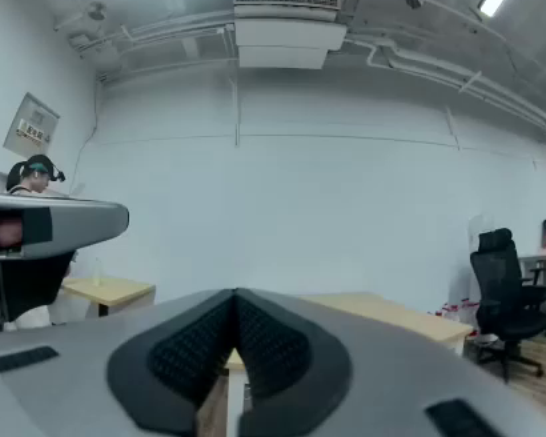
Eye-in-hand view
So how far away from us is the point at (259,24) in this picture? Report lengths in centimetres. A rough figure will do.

The depth is 103 cm.

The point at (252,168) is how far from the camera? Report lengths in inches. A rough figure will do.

The point at (252,168) sits about 57 in away.

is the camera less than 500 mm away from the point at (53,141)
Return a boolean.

False

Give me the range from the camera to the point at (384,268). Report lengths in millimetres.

Maybe 1464 mm.

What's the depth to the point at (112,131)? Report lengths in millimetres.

It's 1359 mm away.

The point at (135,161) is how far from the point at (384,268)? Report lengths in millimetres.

My estimate is 2124 mm.

